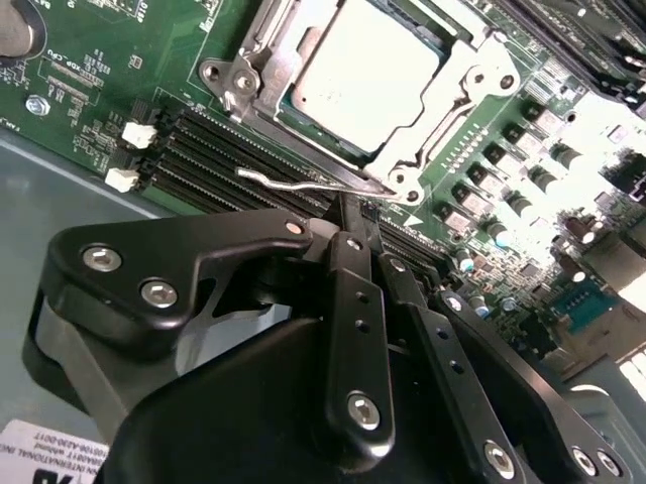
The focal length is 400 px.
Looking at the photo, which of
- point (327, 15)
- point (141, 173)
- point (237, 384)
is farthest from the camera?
point (141, 173)

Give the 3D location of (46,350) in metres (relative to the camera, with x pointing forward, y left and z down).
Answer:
(0.076, 0.053, 0.021)

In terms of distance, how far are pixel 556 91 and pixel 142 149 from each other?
159 mm

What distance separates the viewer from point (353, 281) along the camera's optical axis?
0.10m

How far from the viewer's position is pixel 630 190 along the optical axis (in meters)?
0.16

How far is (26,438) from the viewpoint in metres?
0.09

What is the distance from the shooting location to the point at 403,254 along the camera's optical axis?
0.19 metres

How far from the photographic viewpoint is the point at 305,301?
0.365 feet

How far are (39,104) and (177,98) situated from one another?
5.2cm

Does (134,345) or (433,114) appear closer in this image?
(134,345)

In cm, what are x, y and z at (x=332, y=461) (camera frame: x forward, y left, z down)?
(6.1, -0.2, 3.4)

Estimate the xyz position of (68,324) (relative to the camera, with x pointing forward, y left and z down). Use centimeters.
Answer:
(7.0, 4.5, 1.5)

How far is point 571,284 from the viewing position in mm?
200

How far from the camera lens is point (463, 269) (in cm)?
18.6

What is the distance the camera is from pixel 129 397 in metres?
0.06

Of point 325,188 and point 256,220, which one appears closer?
point 256,220

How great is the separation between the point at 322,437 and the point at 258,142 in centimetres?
12.3

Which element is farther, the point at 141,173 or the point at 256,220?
the point at 141,173

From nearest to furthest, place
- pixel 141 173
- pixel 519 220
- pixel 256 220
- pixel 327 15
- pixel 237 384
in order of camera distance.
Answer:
pixel 237 384, pixel 256 220, pixel 327 15, pixel 141 173, pixel 519 220

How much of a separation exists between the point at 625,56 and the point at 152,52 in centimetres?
16.8

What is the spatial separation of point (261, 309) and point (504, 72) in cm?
12.1

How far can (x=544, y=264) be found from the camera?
19.5cm

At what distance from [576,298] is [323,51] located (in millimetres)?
172
